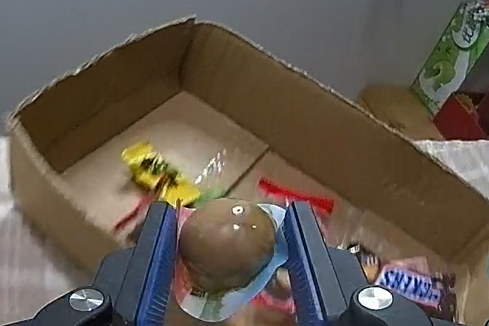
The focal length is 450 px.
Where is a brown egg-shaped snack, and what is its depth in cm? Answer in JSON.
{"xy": [229, 238], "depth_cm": 11.1}
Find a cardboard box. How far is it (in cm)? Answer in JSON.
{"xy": [192, 90], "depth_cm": 33.4}
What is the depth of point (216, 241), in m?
0.111
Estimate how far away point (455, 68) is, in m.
0.889
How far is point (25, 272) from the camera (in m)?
0.198
